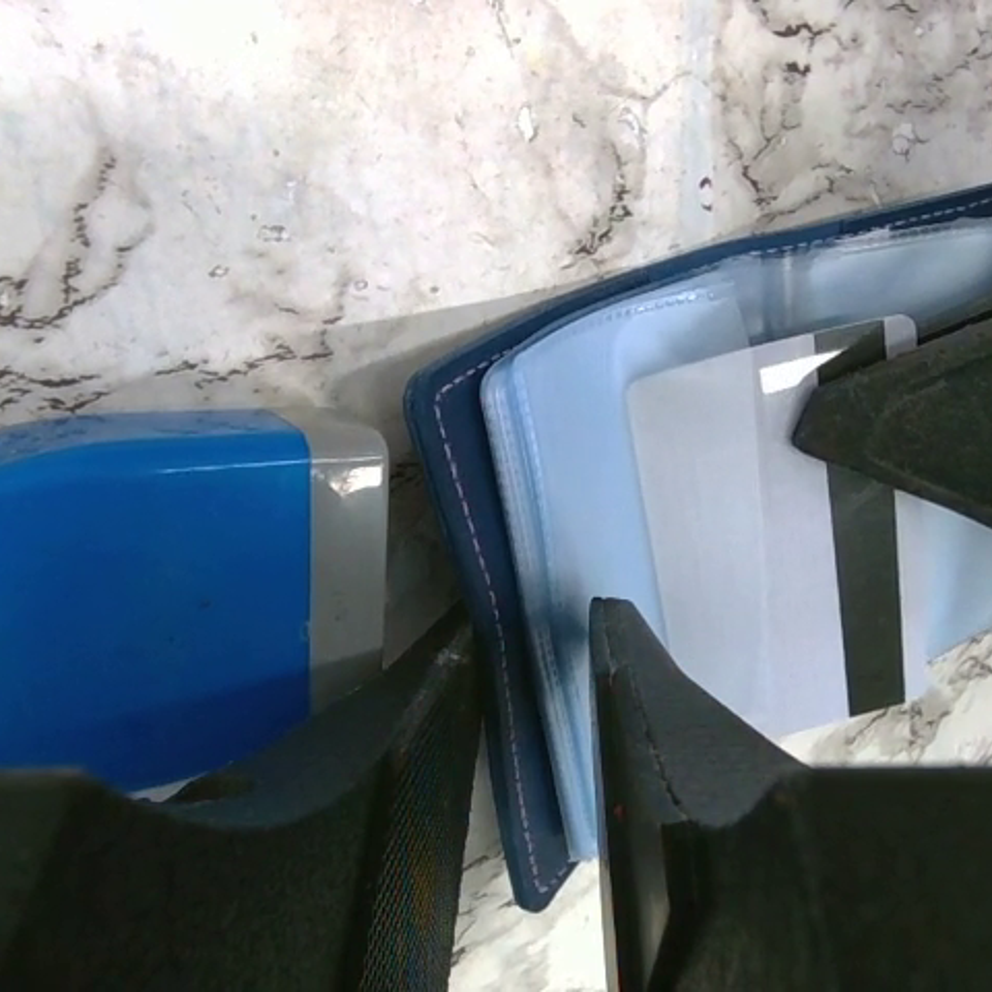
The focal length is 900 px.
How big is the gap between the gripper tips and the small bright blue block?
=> 7.2 cm
